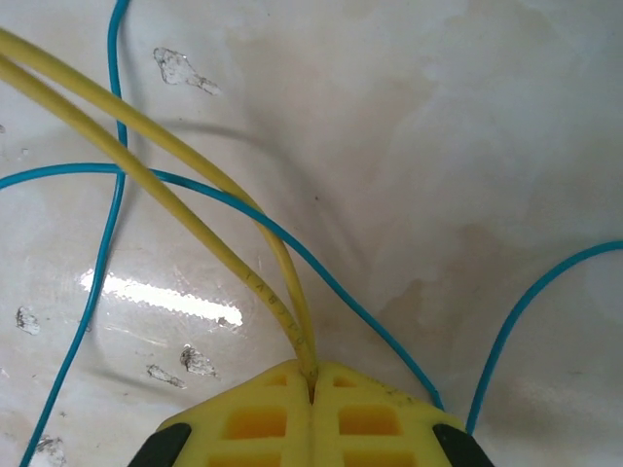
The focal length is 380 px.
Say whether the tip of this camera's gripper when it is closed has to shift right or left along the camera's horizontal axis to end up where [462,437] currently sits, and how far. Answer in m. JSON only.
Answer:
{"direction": "right", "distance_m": 0.023}

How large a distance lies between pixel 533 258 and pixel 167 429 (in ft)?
0.27

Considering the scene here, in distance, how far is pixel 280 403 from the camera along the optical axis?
7.2 cm

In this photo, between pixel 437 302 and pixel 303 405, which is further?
pixel 437 302

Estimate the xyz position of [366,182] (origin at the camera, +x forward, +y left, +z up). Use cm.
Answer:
(8.7, -1.2, 1.3)

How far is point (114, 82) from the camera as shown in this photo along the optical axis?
87 millimetres

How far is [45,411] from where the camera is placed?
0.347 feet

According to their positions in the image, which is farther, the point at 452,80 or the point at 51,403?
the point at 51,403

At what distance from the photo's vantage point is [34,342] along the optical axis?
0.339ft

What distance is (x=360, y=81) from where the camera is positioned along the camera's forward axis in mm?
83

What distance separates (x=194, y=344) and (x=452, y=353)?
65mm

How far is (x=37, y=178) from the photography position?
9.4 cm

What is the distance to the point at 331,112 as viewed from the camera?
85mm

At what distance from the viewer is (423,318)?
92mm

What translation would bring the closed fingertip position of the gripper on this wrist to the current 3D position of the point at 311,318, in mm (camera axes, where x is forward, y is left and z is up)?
(2, 1, 15)

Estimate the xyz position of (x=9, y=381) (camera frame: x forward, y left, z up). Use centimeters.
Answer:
(10.6, 8.5, -4.0)

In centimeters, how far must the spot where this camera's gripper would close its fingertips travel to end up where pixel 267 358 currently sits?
1.4

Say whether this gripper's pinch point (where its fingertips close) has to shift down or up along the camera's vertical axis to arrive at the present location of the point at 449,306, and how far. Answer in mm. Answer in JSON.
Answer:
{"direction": "up", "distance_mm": 19}

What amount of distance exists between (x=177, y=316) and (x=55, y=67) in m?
0.06

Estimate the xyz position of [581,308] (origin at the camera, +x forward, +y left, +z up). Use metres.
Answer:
(0.089, -0.063, -0.017)

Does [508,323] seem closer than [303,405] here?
No

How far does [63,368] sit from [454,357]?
103 mm

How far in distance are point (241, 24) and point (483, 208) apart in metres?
0.07

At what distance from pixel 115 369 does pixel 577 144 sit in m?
0.13

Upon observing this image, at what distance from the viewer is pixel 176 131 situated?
8.9 cm
